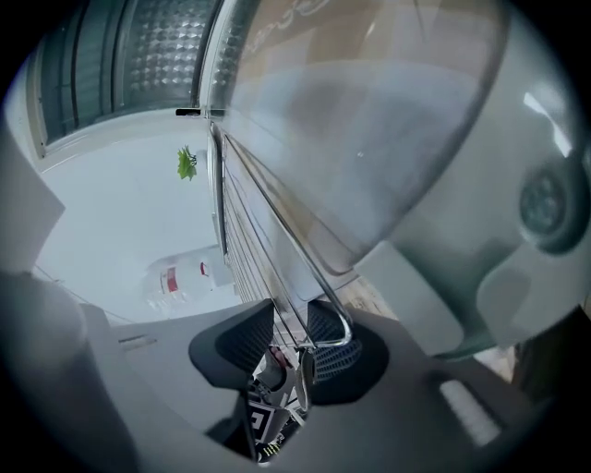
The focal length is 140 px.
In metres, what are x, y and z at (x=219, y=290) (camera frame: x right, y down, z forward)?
(-0.437, 0.340, 0.731)

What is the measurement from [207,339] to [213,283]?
81.7 cm

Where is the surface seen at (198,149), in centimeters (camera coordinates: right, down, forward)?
(-27.4, -24.1, 31.8)

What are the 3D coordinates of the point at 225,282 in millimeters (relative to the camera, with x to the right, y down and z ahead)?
(-391, 285, 734)

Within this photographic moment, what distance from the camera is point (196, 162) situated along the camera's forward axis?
1.040ft

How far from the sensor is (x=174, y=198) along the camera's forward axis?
0.492m

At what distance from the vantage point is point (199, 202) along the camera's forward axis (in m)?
0.587

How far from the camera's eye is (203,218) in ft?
2.170

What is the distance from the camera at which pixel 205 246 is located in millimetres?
814

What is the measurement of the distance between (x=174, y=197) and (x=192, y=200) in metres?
0.082

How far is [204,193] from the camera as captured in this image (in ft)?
1.859

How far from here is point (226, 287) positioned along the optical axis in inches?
29.45

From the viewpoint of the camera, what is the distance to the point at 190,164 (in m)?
0.320

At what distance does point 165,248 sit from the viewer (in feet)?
2.103
